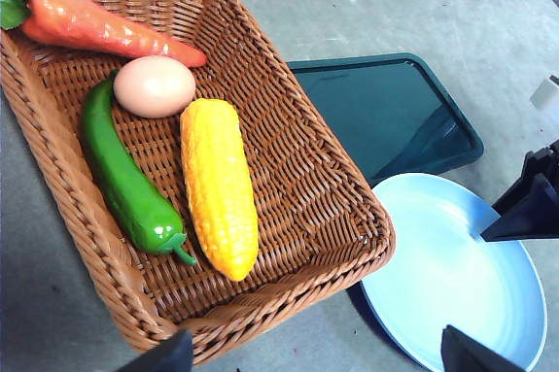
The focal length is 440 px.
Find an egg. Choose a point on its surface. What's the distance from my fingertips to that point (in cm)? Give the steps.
Where the fingertips would meet: pixel (322, 339), depth ≈ 12.3 cm
Egg: pixel (154, 85), depth ≈ 31.9 cm
Ahead = object depth − fingertip depth = 31.9 − 12.3 = 19.6 cm
Right of the fingertips ≈ -11.9 cm
Down from the fingertips ≈ -13.6 cm
Total distance = √(ahead² + right² + down²) = √(19.6² + (-11.9)² + (-13.6)²) = 26.7 cm
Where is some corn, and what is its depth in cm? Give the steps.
Location: (220, 186)
Edges: (203, 98), (235, 281)
Span in pixels = √((235 − 203)² + (281 − 98)²) = 186 px
Physical span ≈ 13.5 cm
Depth = focal length × physical span ÷ span in pixels = 440 × 13.5 ÷ 186 = 31.9 cm
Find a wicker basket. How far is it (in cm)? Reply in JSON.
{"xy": [320, 205], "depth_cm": 34.7}
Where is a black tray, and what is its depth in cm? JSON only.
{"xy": [389, 111], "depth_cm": 49.4}
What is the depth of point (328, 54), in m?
0.503
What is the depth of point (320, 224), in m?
0.348
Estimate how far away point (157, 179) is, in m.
0.323
